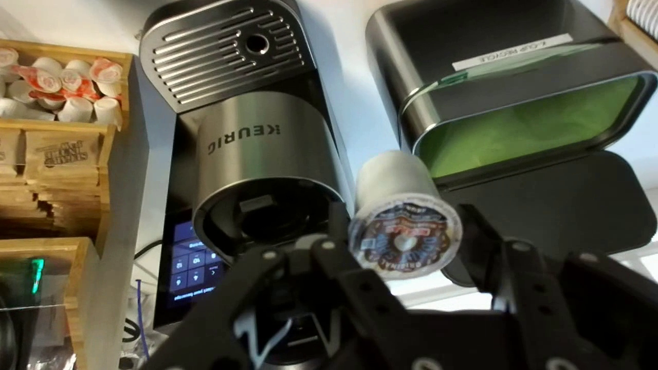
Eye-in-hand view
How far from the camera would you say pixel (220,44) is? 0.441 m.
What distance is the coffee pod at (399,178) from the camera at? 0.166 m.
What's the camera depth reading for pixel (376,57)? 0.472 m.
Estimate the extra distance from the camera to pixel (425,66) compared with pixel (233,302). 0.299 m.
